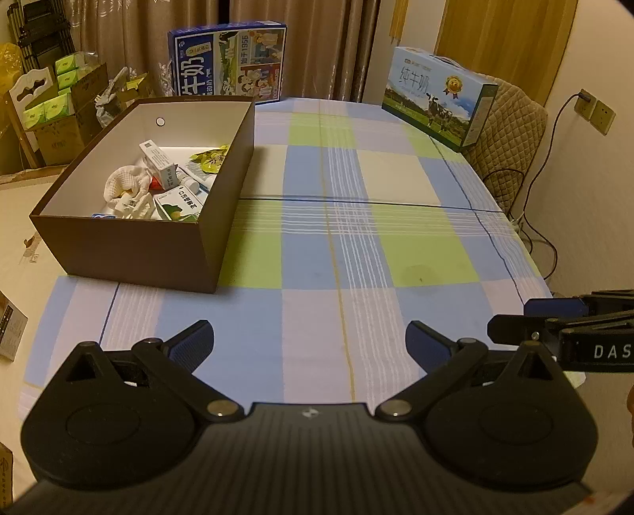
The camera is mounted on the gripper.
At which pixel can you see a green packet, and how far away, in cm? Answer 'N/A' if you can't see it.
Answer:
<210, 159>, 48.6 cm
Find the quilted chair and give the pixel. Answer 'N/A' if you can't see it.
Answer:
<511, 130>
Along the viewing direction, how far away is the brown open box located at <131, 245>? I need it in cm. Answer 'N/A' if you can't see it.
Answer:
27.1 cm
